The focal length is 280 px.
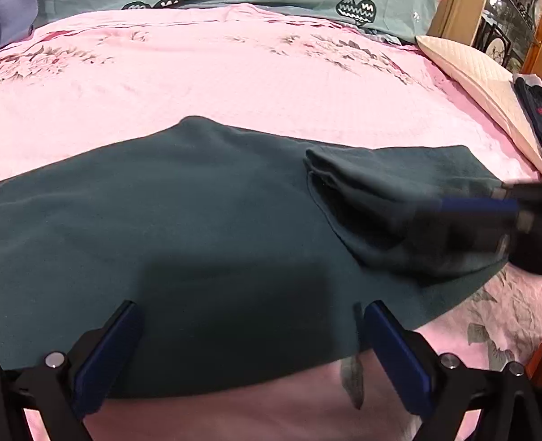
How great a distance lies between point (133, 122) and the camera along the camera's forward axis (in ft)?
0.697

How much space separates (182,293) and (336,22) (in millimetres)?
768

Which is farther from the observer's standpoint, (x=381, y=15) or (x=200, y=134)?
(x=381, y=15)

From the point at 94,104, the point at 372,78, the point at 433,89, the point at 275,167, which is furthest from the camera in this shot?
the point at 433,89

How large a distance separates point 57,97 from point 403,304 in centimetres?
38.1

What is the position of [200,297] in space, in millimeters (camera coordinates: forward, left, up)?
(122, 33, -36)

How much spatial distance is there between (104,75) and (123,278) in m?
0.290

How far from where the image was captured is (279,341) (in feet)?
0.374

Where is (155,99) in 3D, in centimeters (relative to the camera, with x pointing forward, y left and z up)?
(24.0, 11.4, 12.2)

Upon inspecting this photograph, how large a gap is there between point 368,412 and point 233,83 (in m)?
0.317

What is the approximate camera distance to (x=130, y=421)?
7.7cm

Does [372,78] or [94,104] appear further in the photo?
[372,78]

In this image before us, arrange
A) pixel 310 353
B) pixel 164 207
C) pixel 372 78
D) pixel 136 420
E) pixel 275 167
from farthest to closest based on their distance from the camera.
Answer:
pixel 372 78 > pixel 275 167 > pixel 164 207 > pixel 310 353 > pixel 136 420

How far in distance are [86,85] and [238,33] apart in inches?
11.83

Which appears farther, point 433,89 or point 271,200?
point 433,89

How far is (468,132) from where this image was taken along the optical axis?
39.8 centimetres

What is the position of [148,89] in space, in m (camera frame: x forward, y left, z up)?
(0.252, 0.129, 0.142)

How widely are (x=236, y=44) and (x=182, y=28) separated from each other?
0.427 ft

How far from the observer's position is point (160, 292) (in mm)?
119

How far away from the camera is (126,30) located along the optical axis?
1.211 ft

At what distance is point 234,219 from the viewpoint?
0.510 feet

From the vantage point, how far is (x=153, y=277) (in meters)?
0.124

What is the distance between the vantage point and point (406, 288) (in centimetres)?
14.1
